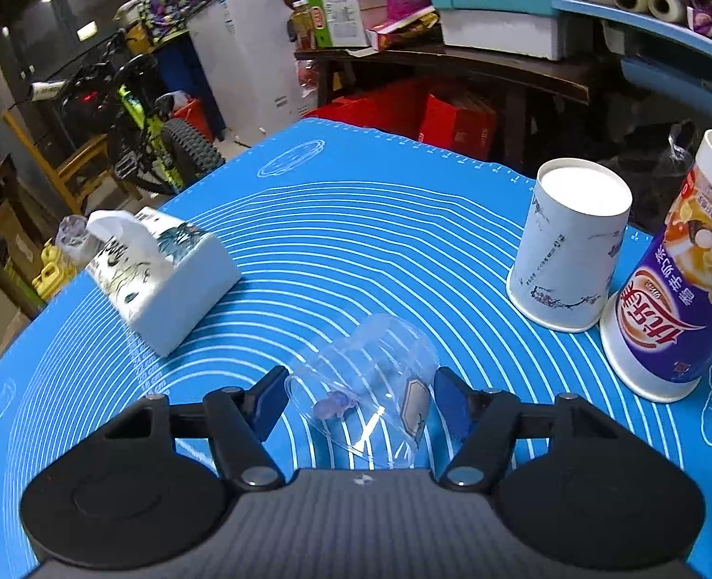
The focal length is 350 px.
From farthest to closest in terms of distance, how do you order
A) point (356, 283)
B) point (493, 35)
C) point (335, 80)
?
point (335, 80) → point (493, 35) → point (356, 283)

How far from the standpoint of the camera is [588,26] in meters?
0.462

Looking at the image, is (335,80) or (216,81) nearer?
(335,80)

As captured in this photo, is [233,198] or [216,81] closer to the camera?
[233,198]

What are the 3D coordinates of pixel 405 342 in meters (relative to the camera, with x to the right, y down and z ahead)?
(0.027, 0.028, 0.188)

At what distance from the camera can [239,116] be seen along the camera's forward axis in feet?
4.693

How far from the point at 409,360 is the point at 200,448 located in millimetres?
130

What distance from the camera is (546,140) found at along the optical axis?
62.6 cm

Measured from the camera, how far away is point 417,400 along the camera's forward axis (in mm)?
150

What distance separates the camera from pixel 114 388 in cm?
21.8

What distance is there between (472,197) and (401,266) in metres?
0.092

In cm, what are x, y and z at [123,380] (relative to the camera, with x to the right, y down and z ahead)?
(-18.0, 6.9, 22.2)

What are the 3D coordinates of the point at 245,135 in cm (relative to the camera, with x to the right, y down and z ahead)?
(-52.9, -73.1, 150.2)

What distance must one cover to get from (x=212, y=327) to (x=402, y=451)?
0.516 feet

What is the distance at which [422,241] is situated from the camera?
0.244 metres

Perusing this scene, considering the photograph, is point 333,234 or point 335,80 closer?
point 333,234

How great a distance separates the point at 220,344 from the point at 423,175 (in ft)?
0.725

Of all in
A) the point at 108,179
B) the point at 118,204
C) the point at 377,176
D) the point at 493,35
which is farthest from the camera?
the point at 108,179

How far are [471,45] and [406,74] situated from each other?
32.6cm

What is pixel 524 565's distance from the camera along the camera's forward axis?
3.4 cm

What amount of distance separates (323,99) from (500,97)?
0.590 metres

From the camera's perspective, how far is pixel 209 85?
1.548m

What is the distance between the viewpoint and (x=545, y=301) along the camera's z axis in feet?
0.561
